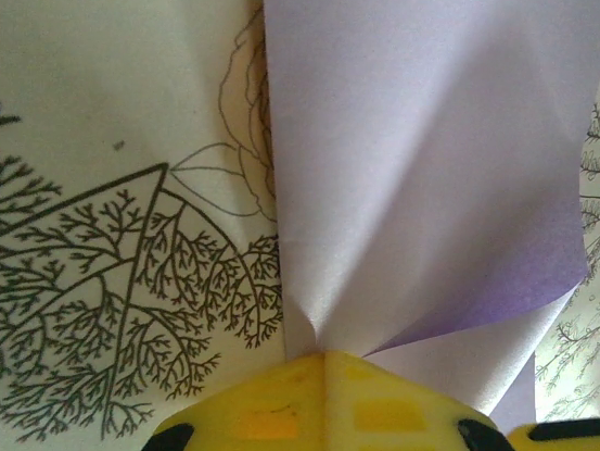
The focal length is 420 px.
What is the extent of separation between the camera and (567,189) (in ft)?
0.389

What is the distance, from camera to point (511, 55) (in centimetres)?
8.5

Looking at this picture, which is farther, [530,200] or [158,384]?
[530,200]

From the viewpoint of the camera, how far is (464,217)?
98 mm

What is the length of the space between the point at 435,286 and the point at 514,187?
32mm

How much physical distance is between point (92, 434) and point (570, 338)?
0.580ft

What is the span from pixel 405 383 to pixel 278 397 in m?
0.023

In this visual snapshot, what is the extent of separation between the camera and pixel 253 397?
0.239 ft

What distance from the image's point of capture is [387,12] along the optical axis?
6.6 centimetres

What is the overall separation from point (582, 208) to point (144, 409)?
0.135 meters

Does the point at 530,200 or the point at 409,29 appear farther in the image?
the point at 530,200

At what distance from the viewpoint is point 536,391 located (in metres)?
0.173

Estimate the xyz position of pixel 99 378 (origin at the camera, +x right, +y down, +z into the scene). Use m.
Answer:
(-0.032, 0.024, 0.068)

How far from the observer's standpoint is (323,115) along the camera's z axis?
0.068 metres

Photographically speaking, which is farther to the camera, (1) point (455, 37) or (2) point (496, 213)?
(2) point (496, 213)

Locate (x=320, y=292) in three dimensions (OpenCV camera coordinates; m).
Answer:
(0.004, 0.013, 0.083)

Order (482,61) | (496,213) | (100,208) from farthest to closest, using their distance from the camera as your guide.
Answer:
(496,213), (482,61), (100,208)

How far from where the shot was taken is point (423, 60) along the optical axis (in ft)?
0.242

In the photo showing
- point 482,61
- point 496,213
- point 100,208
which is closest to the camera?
point 100,208

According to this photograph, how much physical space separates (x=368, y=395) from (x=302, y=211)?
0.033 metres

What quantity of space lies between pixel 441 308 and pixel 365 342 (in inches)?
0.93

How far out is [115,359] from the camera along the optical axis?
6.8 centimetres

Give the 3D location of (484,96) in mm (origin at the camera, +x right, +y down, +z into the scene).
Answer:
(38, -27, 86)
